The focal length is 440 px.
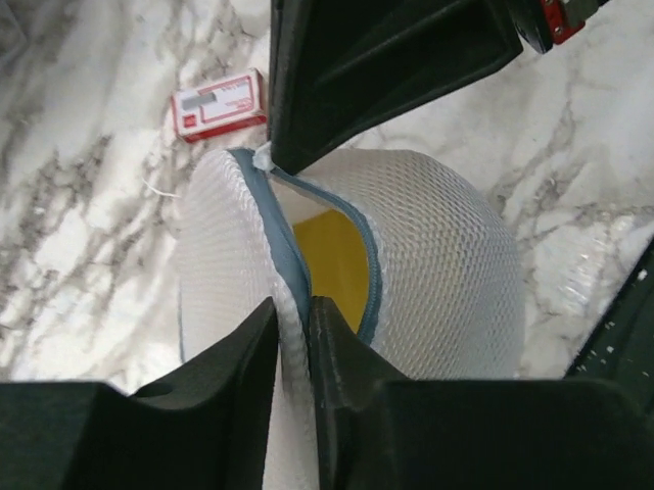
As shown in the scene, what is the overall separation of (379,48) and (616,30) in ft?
0.84

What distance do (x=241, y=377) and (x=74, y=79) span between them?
40.3 centimetres

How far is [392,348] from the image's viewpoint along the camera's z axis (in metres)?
0.15

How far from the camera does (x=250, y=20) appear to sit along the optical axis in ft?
1.15

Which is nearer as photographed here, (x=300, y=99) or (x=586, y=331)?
(x=300, y=99)

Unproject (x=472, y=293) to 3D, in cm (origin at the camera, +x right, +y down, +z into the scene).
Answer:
(5.4, 1.8, 16.6)

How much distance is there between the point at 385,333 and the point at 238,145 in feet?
0.76

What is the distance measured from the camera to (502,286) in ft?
0.57

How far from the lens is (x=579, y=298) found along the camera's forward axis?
269 millimetres

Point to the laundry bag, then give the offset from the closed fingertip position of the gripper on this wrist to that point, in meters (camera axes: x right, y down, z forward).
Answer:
[452, 265], offset (0.056, -0.013, 0.012)

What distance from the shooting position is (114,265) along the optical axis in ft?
1.13

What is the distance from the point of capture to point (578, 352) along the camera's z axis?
265 mm

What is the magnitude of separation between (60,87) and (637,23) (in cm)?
44.4

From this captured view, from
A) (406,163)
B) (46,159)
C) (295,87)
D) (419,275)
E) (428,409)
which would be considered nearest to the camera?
(428,409)

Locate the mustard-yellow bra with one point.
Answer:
[329,260]

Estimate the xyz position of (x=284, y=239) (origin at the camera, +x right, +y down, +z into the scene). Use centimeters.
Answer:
(-1.3, -0.2, 13.8)

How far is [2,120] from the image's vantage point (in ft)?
1.29

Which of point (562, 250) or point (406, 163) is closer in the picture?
point (406, 163)

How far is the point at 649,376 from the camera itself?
0.838 feet
